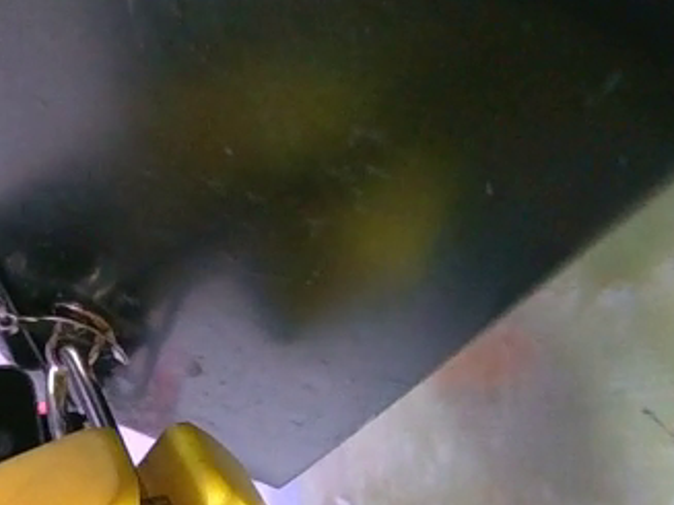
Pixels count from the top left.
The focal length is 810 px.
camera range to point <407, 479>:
39.1 cm
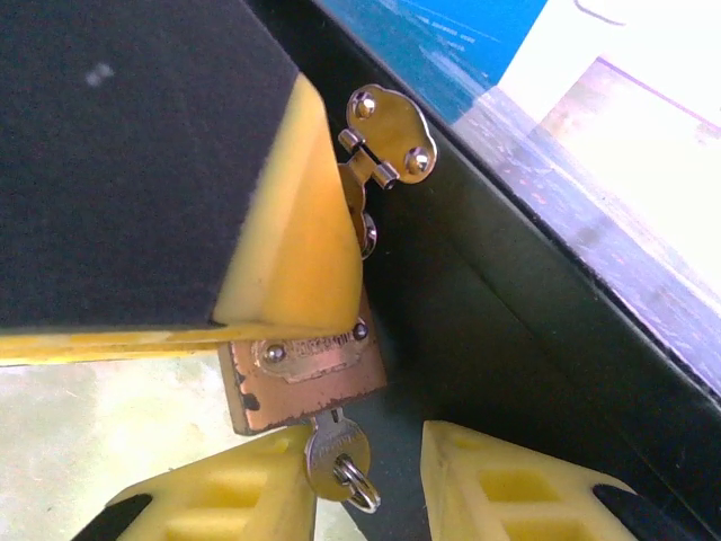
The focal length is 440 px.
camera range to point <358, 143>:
8.4 cm
